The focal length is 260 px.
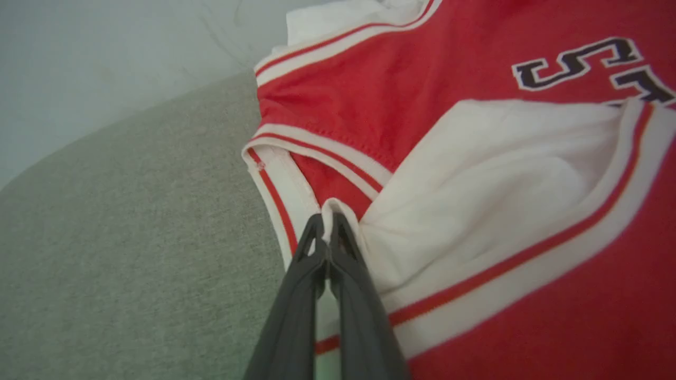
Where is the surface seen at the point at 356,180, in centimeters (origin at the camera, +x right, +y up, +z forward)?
(0.9, 0.1, 11.6)

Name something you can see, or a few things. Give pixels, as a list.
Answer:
- white sleeve [501, 173]

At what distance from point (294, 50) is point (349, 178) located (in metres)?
0.114

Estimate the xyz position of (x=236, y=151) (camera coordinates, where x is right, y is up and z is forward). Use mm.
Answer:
(-60, 19, 160)

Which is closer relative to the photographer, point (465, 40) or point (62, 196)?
point (465, 40)

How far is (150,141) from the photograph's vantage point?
0.633 ft

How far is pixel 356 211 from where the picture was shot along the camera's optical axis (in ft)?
0.358

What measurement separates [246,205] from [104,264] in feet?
0.290

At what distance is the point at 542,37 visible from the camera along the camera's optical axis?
0.462 feet

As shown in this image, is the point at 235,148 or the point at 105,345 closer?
the point at 105,345

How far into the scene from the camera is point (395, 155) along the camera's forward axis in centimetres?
12.0

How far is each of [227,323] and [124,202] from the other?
0.116m

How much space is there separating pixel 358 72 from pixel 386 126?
2.13 inches

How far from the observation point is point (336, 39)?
17.8 cm

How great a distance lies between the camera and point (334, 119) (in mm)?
142

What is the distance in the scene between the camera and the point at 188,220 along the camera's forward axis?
14.0 centimetres

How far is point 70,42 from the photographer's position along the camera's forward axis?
27.1cm

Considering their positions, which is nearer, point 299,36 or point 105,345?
point 105,345
